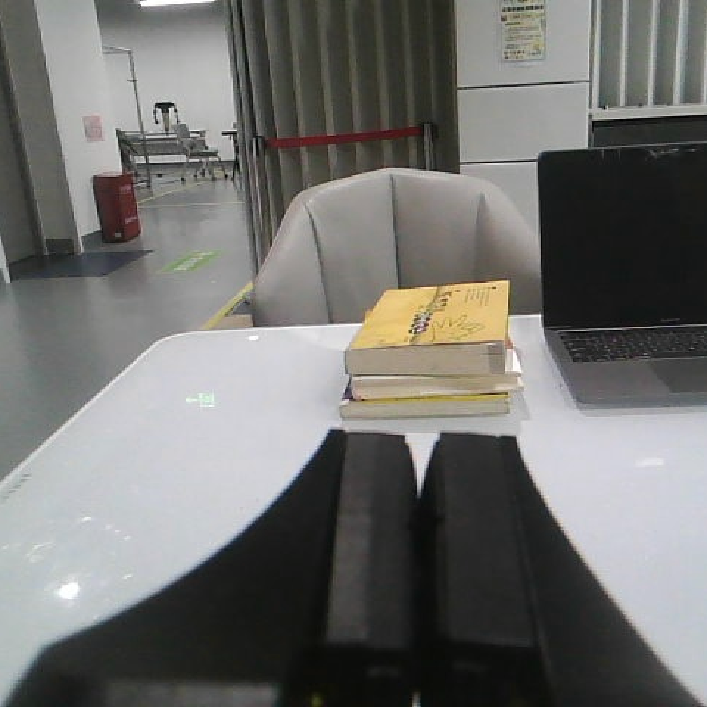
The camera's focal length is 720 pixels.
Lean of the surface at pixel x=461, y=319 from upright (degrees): 87
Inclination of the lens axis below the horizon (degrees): 20
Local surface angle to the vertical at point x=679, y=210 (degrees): 8
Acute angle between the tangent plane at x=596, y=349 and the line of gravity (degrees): 90
